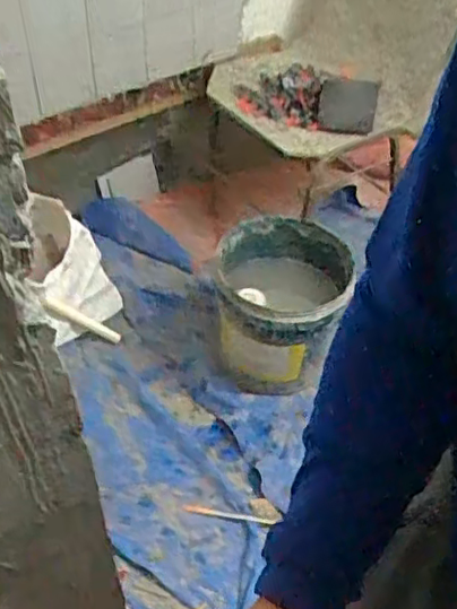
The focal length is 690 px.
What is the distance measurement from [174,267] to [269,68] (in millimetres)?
583

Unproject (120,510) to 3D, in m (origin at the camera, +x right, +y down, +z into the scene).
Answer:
(-0.220, 0.423, 1.400)

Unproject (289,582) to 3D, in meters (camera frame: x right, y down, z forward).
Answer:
(0.038, 0.177, 0.424)

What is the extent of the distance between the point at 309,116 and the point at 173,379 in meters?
0.741

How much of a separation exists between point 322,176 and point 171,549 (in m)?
1.123

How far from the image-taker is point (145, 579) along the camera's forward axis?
1.274m

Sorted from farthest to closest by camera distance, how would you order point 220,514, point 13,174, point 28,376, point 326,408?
1. point 220,514
2. point 326,408
3. point 28,376
4. point 13,174

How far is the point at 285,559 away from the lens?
0.426 m

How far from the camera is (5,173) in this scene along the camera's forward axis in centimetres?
21.7

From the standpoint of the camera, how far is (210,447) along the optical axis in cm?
152.4

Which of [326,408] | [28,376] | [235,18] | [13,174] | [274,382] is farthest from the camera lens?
[235,18]

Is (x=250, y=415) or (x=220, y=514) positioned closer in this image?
(x=220, y=514)

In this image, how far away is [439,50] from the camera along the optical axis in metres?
1.717

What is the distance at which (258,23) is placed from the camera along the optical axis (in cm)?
188.4

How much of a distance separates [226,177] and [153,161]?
23.9 centimetres

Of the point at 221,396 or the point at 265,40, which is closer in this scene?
the point at 221,396

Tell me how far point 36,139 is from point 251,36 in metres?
0.617

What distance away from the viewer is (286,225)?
159.0 centimetres

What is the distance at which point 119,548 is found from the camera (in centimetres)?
132.3

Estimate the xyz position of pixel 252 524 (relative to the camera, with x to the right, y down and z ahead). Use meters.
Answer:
(0.049, 0.443, 1.351)

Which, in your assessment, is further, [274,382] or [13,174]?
[274,382]

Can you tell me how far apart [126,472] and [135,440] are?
8.4 centimetres

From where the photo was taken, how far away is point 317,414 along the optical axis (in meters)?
0.431
